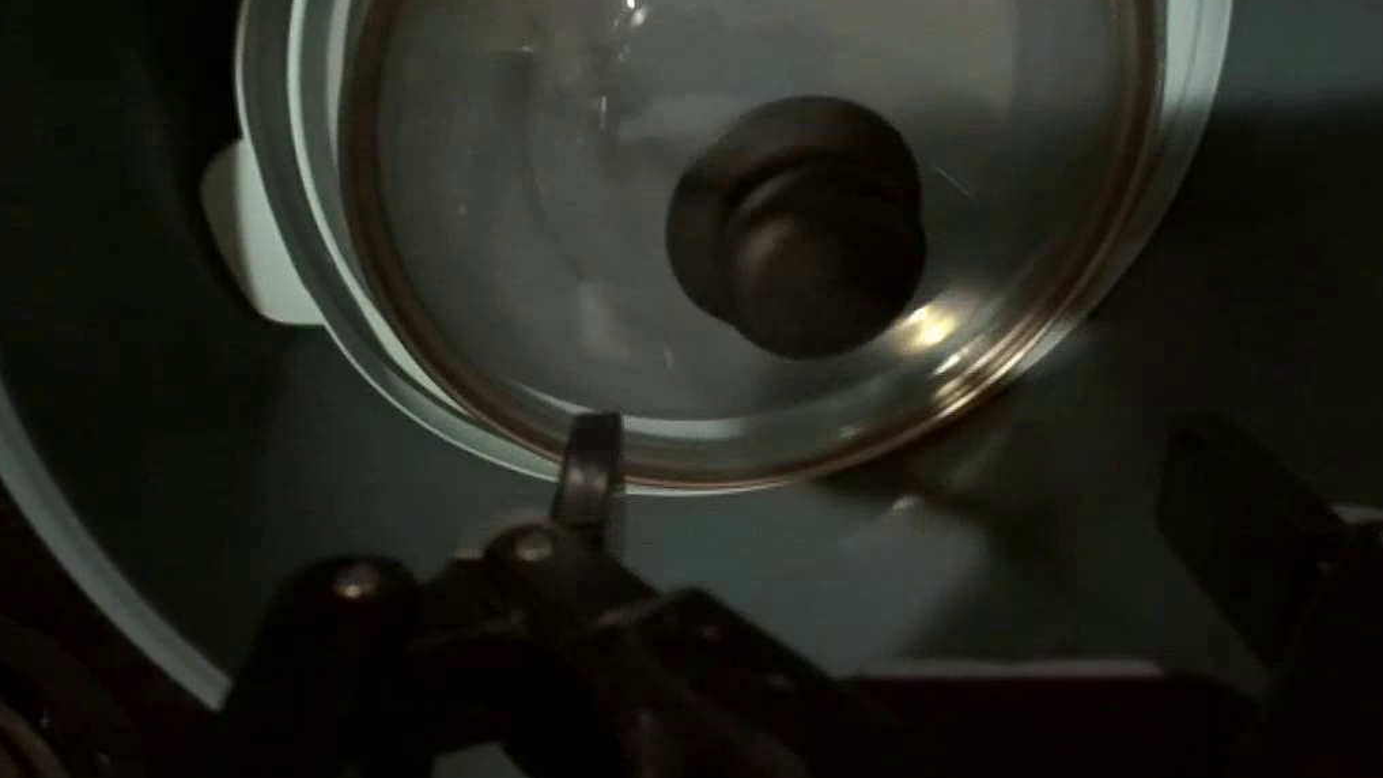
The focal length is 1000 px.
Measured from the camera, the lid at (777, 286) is 7 in away.
